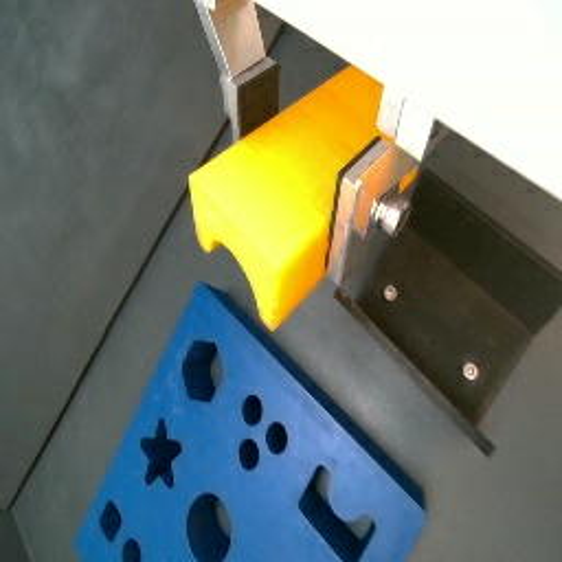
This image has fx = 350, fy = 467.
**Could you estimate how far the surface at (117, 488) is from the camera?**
318 millimeters.

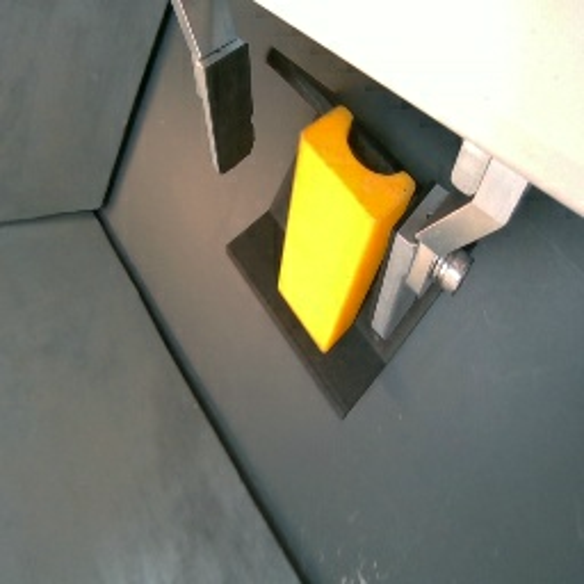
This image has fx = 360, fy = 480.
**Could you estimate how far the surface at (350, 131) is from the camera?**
178 millimeters.

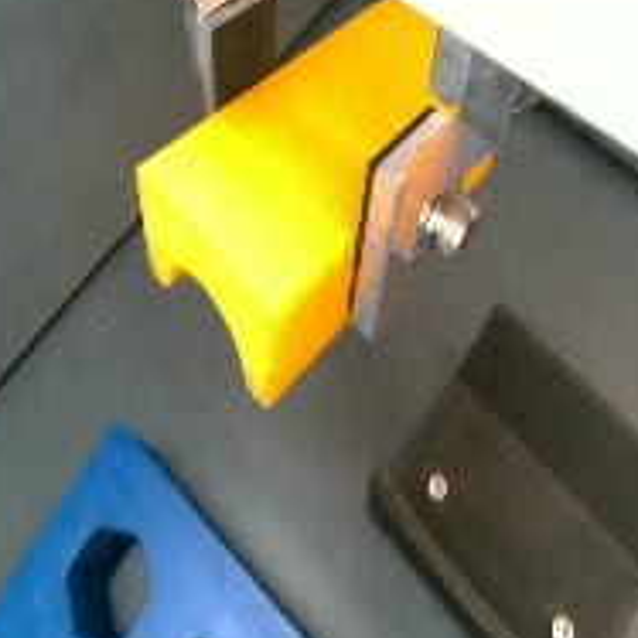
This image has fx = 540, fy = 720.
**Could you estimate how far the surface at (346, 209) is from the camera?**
126 millimeters.

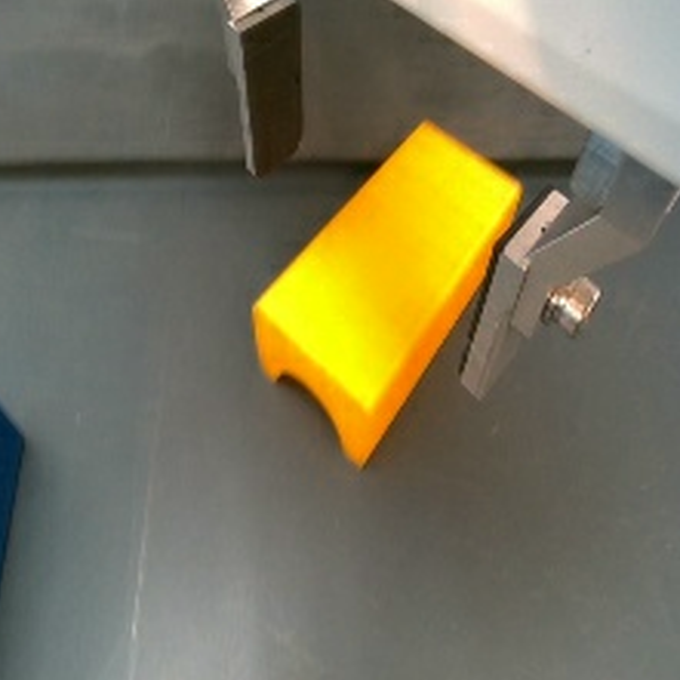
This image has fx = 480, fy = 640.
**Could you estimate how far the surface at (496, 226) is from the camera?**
178 millimeters.

